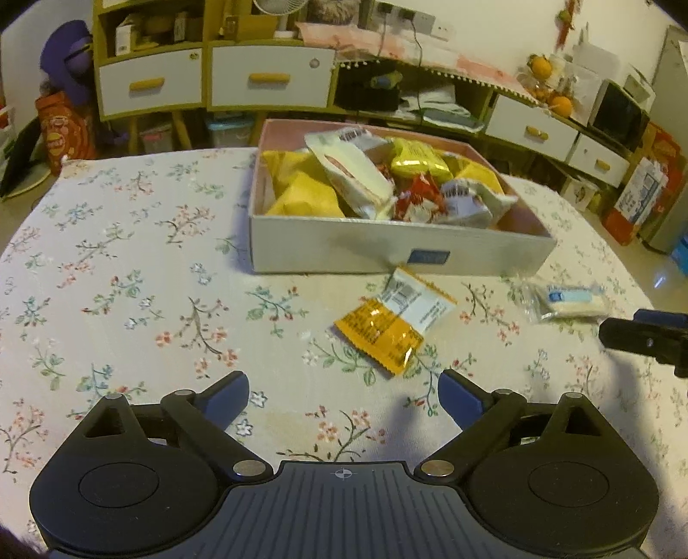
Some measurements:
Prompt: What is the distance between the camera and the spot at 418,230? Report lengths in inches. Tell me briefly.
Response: About 8.1 inches.

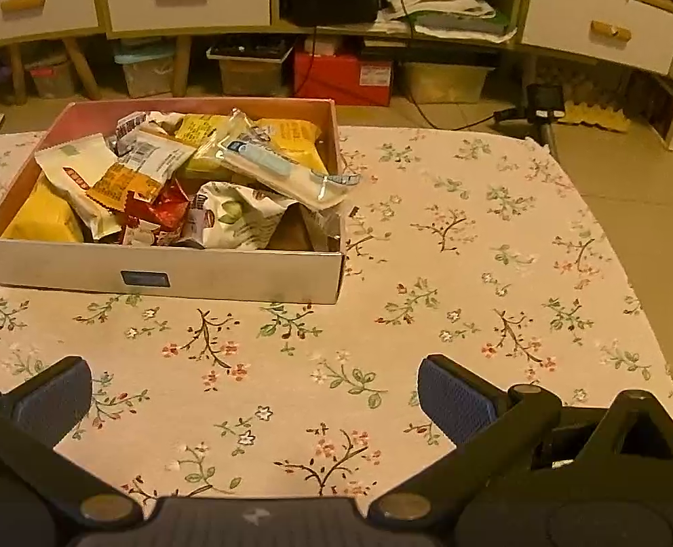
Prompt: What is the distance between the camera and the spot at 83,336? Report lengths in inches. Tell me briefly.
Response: About 11.7 inches.

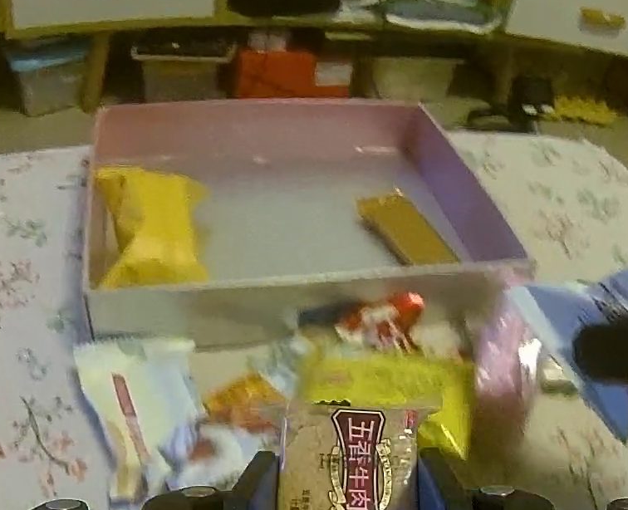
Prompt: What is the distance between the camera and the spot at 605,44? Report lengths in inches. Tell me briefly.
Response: About 47.4 inches.

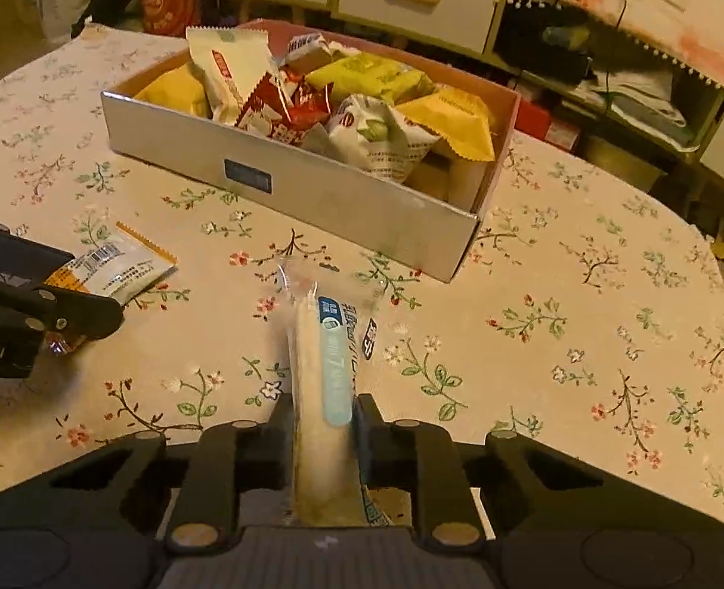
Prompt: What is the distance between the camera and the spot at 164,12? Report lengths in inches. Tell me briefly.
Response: About 43.0 inches.

